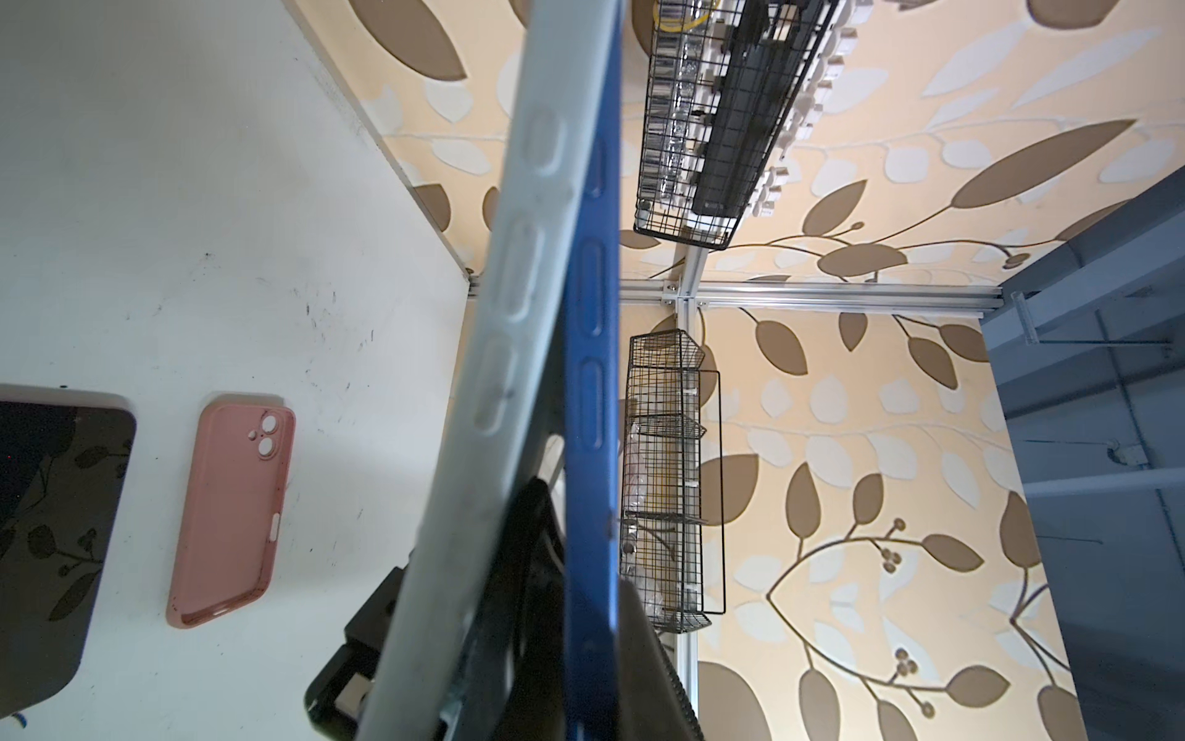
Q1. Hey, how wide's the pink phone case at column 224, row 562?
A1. Roughly 7.6 centimeters

